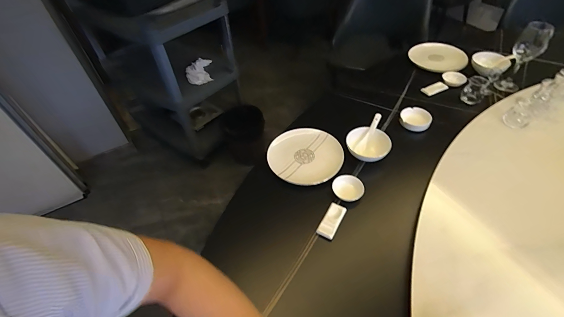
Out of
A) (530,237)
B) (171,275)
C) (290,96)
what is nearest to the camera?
(171,275)

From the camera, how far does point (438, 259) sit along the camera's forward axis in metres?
0.55

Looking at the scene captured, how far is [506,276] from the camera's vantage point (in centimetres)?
53.3

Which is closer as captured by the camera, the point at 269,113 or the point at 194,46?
the point at 194,46

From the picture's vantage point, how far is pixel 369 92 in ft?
3.28

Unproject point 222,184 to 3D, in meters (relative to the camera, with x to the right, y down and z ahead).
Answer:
(-0.368, 0.157, 1.750)

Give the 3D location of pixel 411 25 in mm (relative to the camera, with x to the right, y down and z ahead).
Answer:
(792, -816, 1745)

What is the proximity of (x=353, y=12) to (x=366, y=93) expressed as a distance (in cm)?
112.3

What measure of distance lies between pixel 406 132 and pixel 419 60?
393 millimetres

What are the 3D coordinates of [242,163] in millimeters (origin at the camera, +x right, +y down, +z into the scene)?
(-250, 30, 1787)

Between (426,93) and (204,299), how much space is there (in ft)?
3.04

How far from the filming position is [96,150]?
1930 millimetres

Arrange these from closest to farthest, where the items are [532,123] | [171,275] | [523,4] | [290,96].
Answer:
[171,275] → [532,123] → [523,4] → [290,96]

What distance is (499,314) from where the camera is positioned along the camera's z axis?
490mm

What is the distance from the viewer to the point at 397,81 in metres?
1.02

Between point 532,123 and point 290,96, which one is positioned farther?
point 290,96

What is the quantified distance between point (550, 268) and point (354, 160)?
17.32 inches

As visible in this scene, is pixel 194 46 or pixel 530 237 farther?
pixel 194 46

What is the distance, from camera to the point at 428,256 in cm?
55.5

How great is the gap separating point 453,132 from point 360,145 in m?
0.27

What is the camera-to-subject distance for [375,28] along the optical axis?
1.83 metres

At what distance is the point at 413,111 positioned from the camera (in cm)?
85.9

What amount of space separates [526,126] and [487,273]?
47.3 cm
